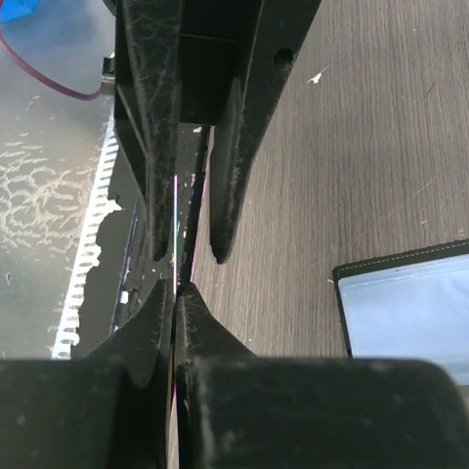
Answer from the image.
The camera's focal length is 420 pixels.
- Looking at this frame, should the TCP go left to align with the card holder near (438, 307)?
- no
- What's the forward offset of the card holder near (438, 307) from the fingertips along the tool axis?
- about 0.047 m
